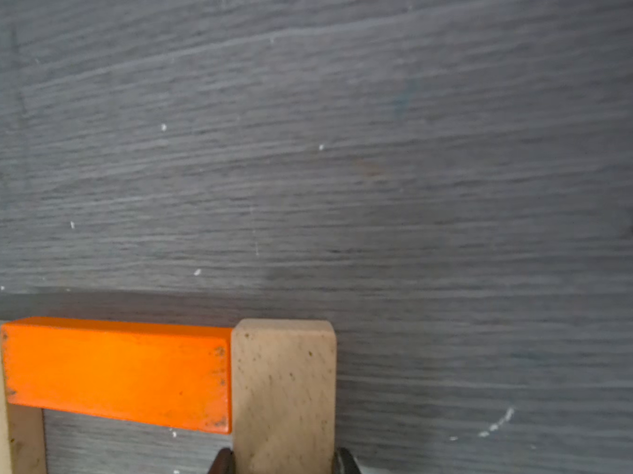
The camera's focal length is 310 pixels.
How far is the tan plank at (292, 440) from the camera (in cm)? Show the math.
Real size ~ 2.7 cm
Edges: (232, 440), (333, 440)
Size in pixels = 333 - 232 = 101 px
Distance from the camera = focal length * real size / size in pixels = 310 * 2.7 / 101 = 8.3 cm
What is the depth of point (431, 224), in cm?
9.0
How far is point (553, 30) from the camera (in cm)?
7.9
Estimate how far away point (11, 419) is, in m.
0.122
